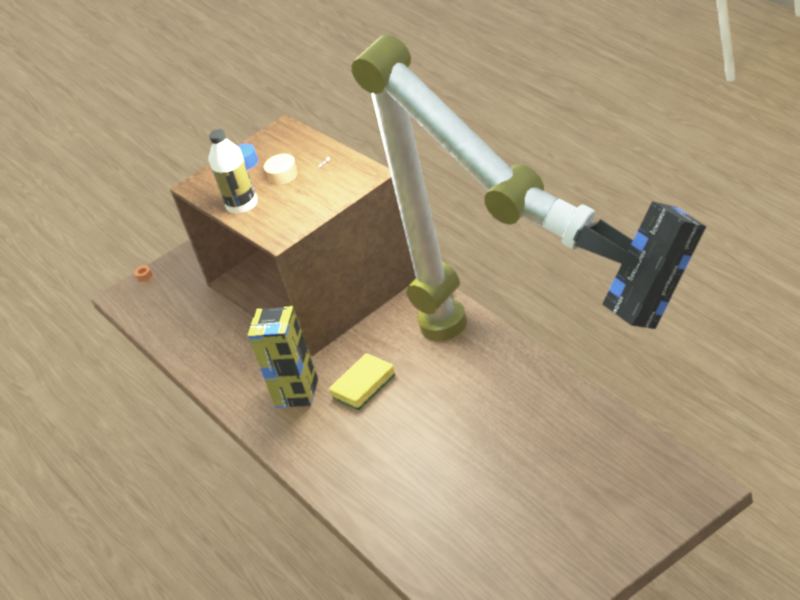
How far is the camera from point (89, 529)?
4.204 m

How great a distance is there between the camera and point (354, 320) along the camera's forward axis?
3330 millimetres

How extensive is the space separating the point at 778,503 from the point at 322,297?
3.969ft

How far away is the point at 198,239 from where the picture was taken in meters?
3.467

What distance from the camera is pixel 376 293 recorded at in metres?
3.340

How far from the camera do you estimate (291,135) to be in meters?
3.434

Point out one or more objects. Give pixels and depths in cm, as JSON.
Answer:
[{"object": "bottle", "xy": [231, 174], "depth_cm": 320.9}, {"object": "cylinder", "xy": [281, 169], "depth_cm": 329.2}]

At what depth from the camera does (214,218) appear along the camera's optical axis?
327.9cm

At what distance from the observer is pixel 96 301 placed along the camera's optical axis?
3.592m

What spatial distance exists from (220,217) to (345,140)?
2.036 metres

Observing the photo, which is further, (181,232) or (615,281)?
(181,232)

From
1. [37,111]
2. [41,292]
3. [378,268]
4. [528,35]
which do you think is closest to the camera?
[378,268]

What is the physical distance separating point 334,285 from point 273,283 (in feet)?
0.859

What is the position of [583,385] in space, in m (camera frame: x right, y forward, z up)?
(0.333, 3.059, -0.155)

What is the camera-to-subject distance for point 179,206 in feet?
11.165

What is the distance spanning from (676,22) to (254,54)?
4.760 feet

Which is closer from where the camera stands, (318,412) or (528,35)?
(318,412)

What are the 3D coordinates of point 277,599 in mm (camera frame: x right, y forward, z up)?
(-282, 3886, -690)
